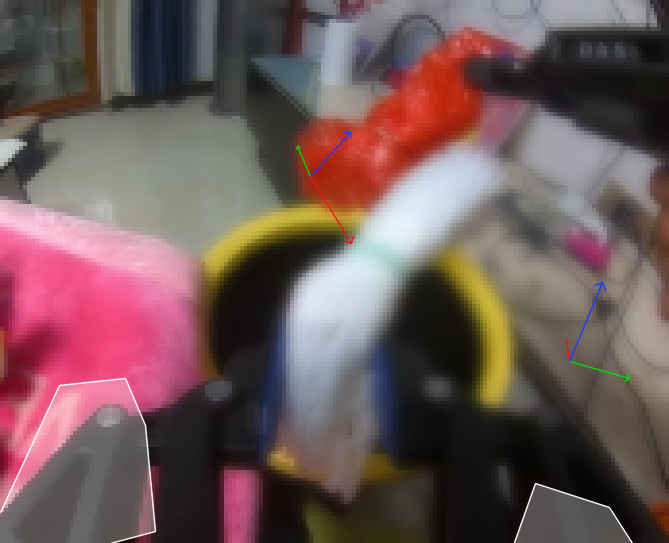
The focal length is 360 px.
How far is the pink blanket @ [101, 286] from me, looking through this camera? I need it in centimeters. 19.9 cm.
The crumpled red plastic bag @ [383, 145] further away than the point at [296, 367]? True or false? True.
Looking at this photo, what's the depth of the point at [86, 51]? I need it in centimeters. 146.0 cm.
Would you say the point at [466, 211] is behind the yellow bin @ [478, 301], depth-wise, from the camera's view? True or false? False.
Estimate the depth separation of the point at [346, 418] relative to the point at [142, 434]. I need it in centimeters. 2.7 cm.
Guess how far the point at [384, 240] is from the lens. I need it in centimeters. 10.6 cm.
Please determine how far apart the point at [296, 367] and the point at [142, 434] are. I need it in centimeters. 4.3 cm.
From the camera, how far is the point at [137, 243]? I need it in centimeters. 23.2 cm.
